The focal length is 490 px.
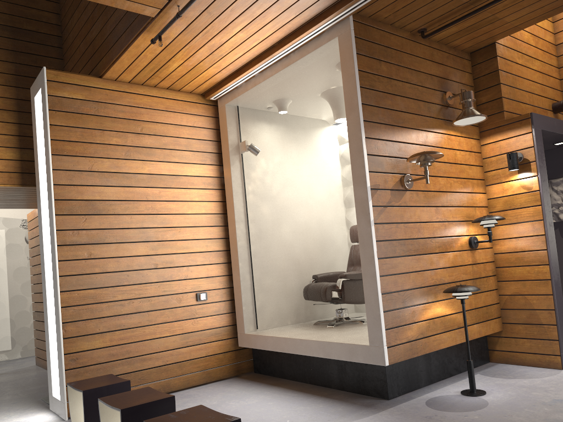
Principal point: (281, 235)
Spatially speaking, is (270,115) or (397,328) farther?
(270,115)

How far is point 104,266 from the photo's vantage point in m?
4.45

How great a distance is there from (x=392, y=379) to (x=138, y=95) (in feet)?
11.7

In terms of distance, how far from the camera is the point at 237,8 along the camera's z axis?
142 inches

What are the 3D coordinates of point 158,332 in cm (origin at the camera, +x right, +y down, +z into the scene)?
(-119, 94, 470)

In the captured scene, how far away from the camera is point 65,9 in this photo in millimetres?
5423

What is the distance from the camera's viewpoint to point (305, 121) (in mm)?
5942

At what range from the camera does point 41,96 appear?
441cm

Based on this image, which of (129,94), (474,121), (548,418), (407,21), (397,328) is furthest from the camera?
(129,94)

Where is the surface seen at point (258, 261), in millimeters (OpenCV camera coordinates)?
(-248, 282, 5292)

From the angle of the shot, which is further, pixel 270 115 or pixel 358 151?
pixel 270 115

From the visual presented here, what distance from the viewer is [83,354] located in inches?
168

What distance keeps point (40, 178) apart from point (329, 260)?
3267 mm

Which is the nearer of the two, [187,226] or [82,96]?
[82,96]

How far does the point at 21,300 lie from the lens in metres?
7.98

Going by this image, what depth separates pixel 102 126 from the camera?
4578 millimetres

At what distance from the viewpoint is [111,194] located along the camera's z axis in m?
4.56

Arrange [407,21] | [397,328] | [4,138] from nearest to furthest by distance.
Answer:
1. [397,328]
2. [407,21]
3. [4,138]

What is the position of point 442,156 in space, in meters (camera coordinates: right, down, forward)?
(1.27, -0.63, 3.85)

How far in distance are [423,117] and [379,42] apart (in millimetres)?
761

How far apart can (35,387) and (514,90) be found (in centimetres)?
611

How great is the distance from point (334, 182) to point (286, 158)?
788 mm

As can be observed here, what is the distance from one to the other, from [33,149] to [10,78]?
776mm
